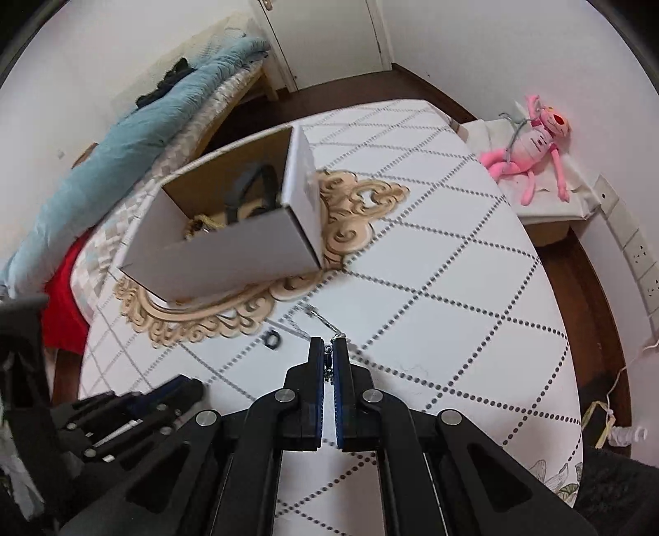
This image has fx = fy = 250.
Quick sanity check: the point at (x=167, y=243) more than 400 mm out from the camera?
no
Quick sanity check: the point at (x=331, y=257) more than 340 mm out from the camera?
no
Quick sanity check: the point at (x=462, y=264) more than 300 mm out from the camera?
no
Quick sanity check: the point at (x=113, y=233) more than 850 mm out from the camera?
no
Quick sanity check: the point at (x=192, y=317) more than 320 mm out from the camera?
no
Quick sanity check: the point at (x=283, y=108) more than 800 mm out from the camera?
yes
